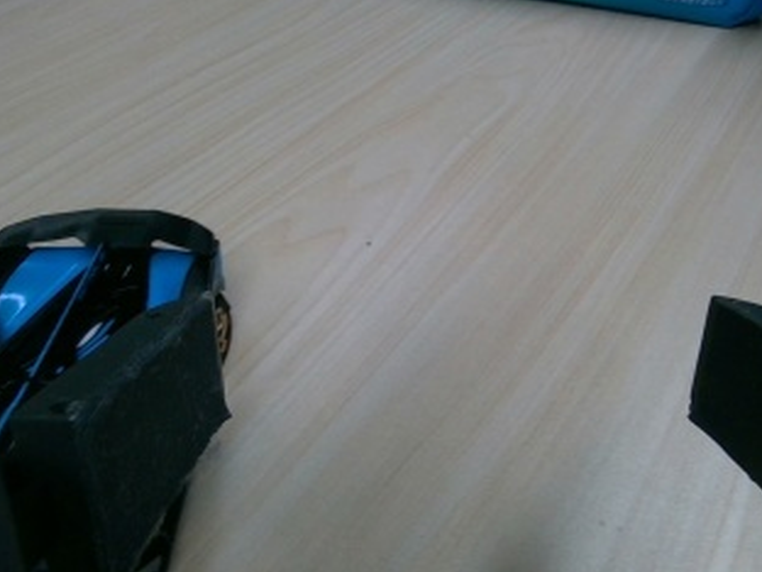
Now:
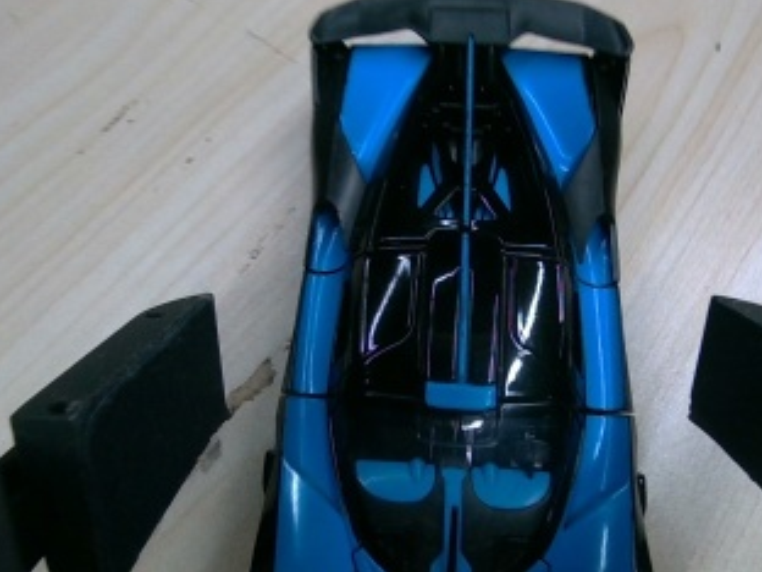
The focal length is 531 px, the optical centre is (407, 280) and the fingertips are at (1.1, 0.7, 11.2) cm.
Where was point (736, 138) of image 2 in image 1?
[364, 310]
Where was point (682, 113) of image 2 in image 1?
[327, 292]
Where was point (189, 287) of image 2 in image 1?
out of view
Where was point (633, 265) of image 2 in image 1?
[252, 410]
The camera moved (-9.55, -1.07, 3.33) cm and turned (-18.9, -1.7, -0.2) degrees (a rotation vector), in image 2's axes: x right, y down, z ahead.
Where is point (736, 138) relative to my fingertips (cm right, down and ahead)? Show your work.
In image 1: (364, 310)
Lens distortion: small
Corrected for the turn = (364, 310) rotated by (18.9, 1.7, 0.2) degrees = (379, 131)
Shift in x = 379 − 736 = -357 px
Pixels from centre = 379 − 407 = -28 px
Depth = (focal length × move right − pixels from centre × move ahead) ÷ shift = (531 × (-9.55) − (-28) × 3.33) ÷ (-357) = (-5071.05 − (-93.24)) ÷ (-357) = -4977.81 ÷ (-357) = 13.9 cm
Right of the camera = (x − centre x) × depth ÷ focal length = (736 − 407) × 13.9 ÷ 531 = 8.6 cm
Down from the camera = (y − centre y) × depth ÷ focal length = (138 − 280) × 13.9 ÷ 531 = -3.7 cm
Offset = (right, down, depth) − fingertips = (8.6, -3.7, 13.9) − (1.1, 0.7, 11.2) = (7.5, -4.4, 2.7) cm
Between the fingers? no
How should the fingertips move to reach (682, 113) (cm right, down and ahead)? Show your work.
In image 1: (327, 292)
Lens distortion: small
Corrected for the turn = (327, 292) rotated by (18.9, 1.7, 0.2) degrees = (340, 112)
Shift in x = 340 − 682 = -342 px
Pixels from centre = 340 − 407 = -67 px
Depth = (focal length × move right − pixels from centre × move ahead) ÷ shift = (531 × (-9.55) − (-67) × 3.33) ÷ (-342) = (-5071.05 − (-223.11)) ÷ (-342) = -4847.94 ÷ (-342) = 14.2 cm
Right of the camera = (x − centre x) × depth ÷ focal length = (682 − 407) × 14.2 ÷ 531 = 7.4 cm
Down from the camera = (y − centre y) × depth ÷ focal length = (113 − 280) × 14.2 ÷ 531 = -4.5 cm
Offset = (right, down, depth) − fingertips = (7.4, -4.5, 14.2) − (1.1, 0.7, 11.2) = (6.3, -5.2, 3.0) cm
Between the fingers? no
